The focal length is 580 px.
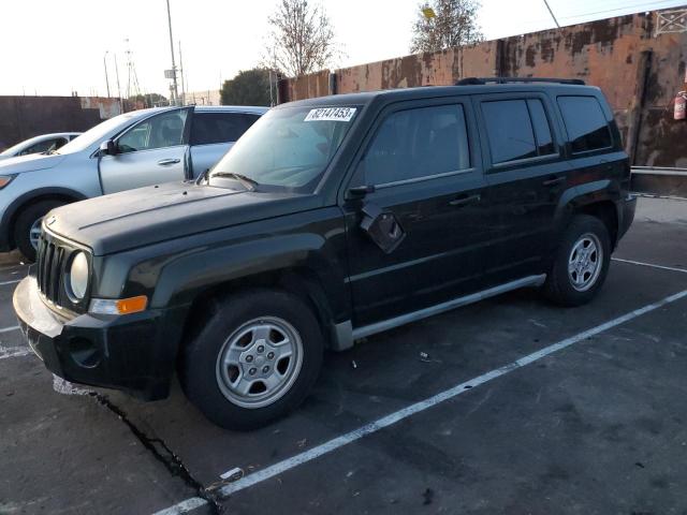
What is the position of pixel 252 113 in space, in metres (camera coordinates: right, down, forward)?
(-1.25, -1.99, 8.02)

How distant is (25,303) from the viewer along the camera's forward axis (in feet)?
11.4

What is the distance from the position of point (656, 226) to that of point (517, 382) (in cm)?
607

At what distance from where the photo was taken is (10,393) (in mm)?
3865

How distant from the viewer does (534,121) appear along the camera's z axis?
4.54 m

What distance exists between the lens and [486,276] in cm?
428

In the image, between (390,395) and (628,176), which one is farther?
(628,176)

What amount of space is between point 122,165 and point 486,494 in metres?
5.88

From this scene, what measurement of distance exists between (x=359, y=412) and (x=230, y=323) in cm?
99

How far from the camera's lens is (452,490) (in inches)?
107

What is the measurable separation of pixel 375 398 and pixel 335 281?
31.3 inches

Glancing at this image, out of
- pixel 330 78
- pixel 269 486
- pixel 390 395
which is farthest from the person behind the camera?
pixel 330 78

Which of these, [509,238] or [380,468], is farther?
[509,238]

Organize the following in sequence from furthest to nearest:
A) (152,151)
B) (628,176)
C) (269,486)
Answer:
(152,151), (628,176), (269,486)

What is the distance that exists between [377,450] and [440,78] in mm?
13082

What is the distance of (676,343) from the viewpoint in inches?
169

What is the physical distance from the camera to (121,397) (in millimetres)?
3766

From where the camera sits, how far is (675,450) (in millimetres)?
2975

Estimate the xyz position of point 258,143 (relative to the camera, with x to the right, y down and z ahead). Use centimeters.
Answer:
(-61, -82, 418)

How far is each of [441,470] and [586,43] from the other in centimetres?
1082

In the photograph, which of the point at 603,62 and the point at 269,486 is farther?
the point at 603,62

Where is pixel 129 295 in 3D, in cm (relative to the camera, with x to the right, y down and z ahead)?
(-103, 18, 281)

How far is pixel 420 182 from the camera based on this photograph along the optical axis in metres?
3.81
